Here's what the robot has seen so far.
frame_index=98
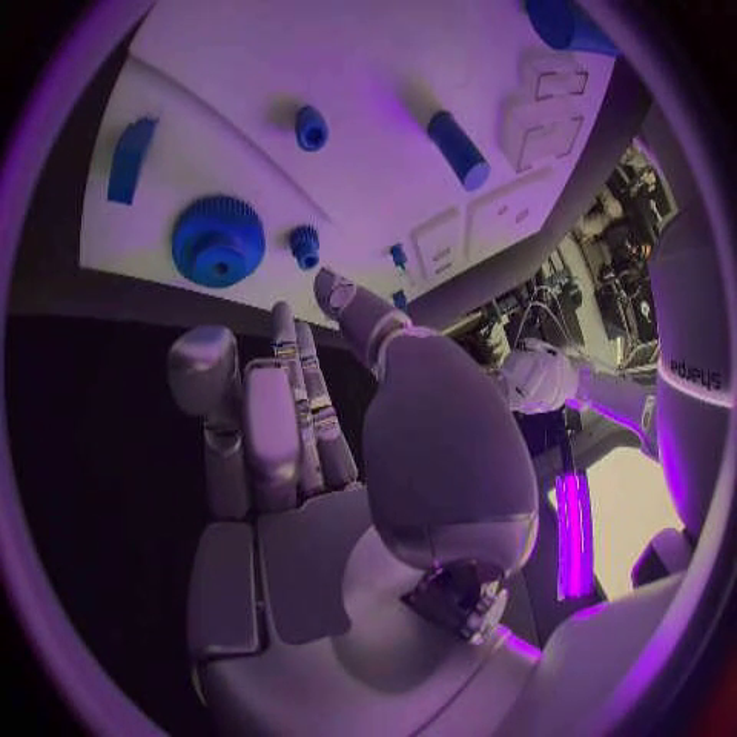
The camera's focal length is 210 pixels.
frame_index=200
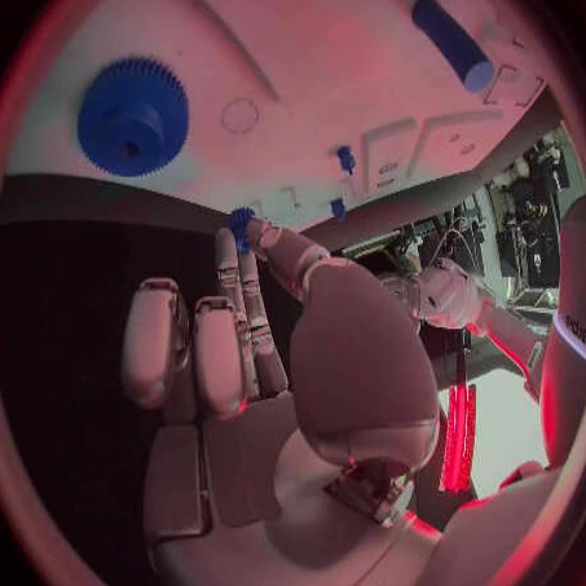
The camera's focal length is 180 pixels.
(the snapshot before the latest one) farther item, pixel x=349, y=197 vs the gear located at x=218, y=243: Pixel x=349, y=197
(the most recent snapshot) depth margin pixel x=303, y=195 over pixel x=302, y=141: 0.09 m
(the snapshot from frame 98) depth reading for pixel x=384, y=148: 0.10 m
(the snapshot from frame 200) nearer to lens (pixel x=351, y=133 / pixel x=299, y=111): Pixel x=299, y=111
